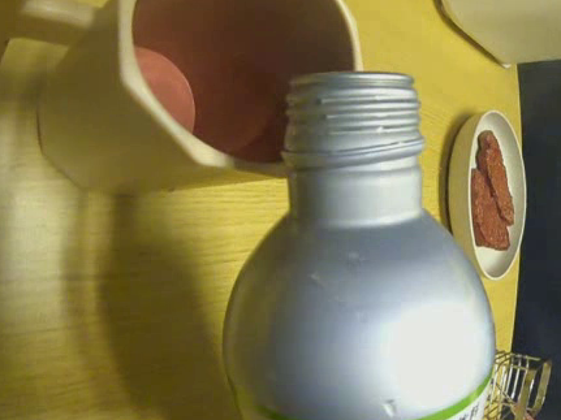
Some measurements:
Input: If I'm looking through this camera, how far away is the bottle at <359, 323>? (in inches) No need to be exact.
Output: I'd estimate 3 in.
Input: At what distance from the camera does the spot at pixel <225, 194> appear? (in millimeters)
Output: Roughly 259 mm.
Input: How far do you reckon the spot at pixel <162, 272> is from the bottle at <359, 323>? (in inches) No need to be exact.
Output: 7 in
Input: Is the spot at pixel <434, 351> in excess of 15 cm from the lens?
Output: No.
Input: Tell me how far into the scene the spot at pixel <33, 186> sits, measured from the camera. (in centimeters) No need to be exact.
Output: It's 19 cm away.
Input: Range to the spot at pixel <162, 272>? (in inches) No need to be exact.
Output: It's roughly 9 in from the lens.
